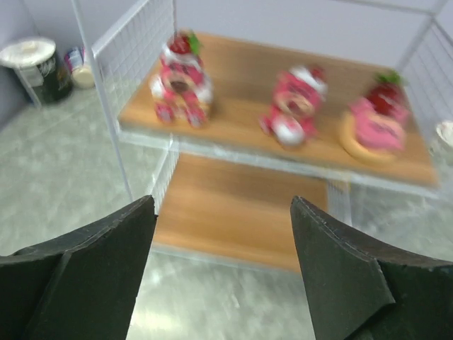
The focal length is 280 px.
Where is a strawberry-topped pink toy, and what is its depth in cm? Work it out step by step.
Position in the image: (181, 88)
Opposite edges: (181, 32), (181, 119)
Size in pixels = 119 - 32 = 87 px
Actual size ≈ 7.3 cm
Depth = focal length × actual size / size in pixels = 280 × 7.3 / 87 = 23.5 cm
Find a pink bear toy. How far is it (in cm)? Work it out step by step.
Position in the image: (301, 88)
Opposite edges: (280, 143), (314, 67)
Size in pixels = √((314 - 280)² + (143 - 67)²) = 83 px
Actual size ≈ 6.5 cm
Depth = focal length × actual size / size in pixels = 280 × 6.5 / 83 = 21.9 cm
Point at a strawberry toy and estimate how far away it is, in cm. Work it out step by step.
Position in the image: (386, 95)
Opposite edges: (378, 83), (399, 105)
Size in pixels = √((399 - 378)² + (105 - 83)²) = 30 px
Actual size ≈ 2.5 cm
Depth = focal length × actual size / size in pixels = 280 × 2.5 / 30 = 23.3 cm
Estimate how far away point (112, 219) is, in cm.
10.7
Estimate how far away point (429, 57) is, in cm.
52.4
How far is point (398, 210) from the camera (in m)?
0.532
